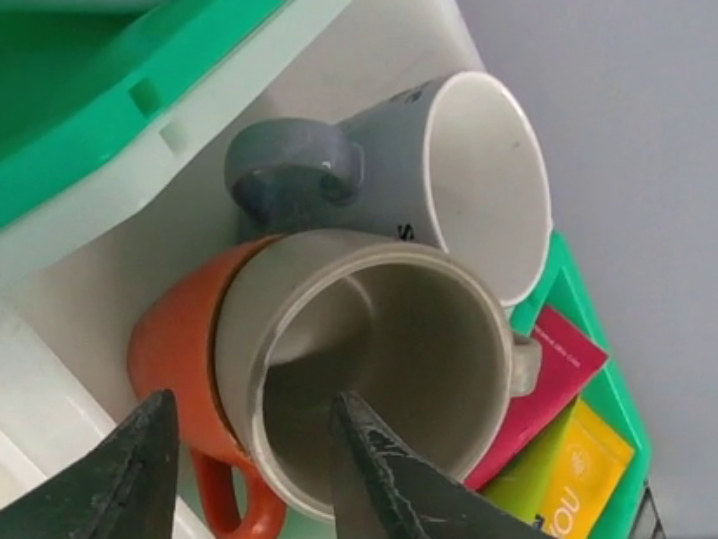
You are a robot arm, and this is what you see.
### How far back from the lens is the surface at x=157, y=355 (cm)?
Roughly 19.3 centimeters

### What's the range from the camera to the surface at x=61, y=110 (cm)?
Roughly 15.2 centimeters

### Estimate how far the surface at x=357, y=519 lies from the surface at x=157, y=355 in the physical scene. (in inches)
Roughly 4.4 inches

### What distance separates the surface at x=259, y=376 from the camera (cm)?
Roughly 15.4 centimeters

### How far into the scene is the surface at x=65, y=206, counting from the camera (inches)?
Roughly 5.4 inches

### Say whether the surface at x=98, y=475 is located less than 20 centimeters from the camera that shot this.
Yes

